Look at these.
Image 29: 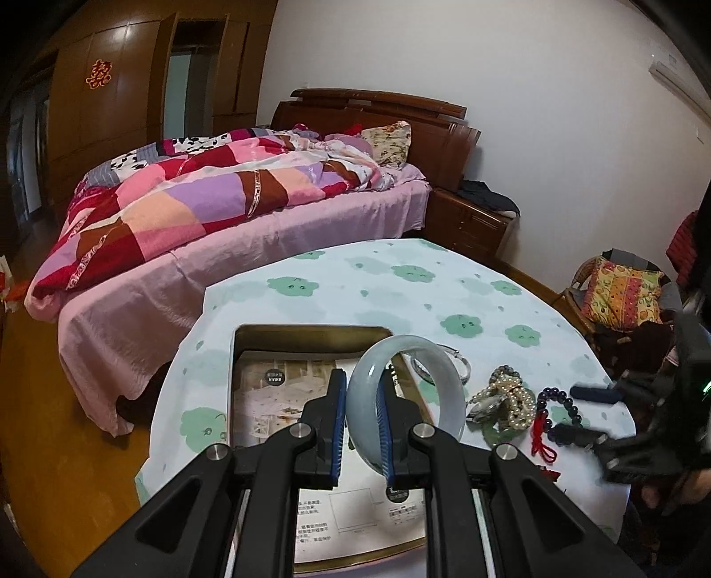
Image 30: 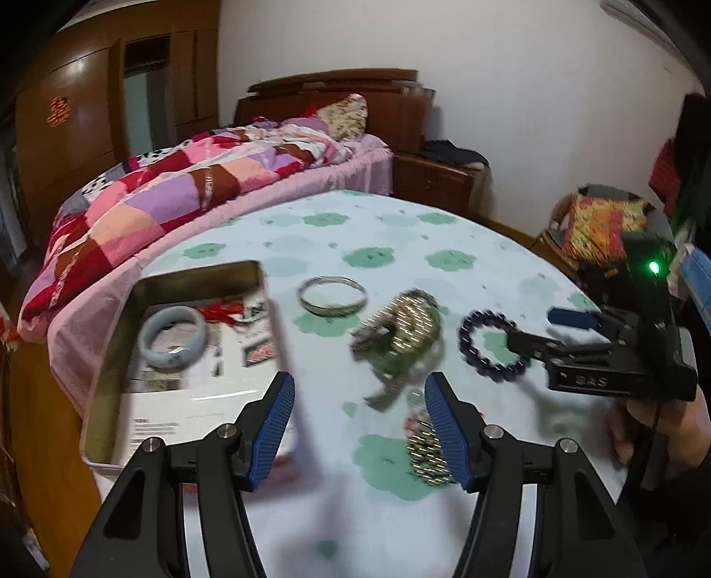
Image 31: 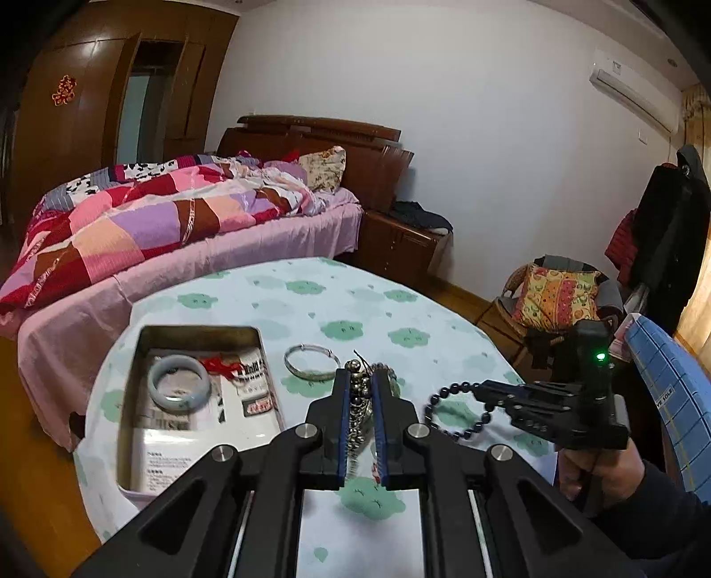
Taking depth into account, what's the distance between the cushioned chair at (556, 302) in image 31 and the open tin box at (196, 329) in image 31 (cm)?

125 centimeters.

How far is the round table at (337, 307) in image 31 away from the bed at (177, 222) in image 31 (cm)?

73 centimeters.

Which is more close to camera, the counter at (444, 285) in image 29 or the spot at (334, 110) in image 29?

The counter at (444, 285) in image 29.

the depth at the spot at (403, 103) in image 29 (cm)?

157 centimeters.

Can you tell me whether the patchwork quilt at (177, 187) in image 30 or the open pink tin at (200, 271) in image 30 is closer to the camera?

The open pink tin.

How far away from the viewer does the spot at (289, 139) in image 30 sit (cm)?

124 centimeters.

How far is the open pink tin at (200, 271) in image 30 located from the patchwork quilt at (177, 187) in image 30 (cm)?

75 centimeters.

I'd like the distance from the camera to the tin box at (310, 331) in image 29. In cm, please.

25 centimeters.

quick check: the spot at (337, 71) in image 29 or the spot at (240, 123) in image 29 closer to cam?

The spot at (337, 71) in image 29.

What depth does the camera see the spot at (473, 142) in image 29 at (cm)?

142 centimeters.

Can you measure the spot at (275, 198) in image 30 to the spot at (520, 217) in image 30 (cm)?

159 centimeters.

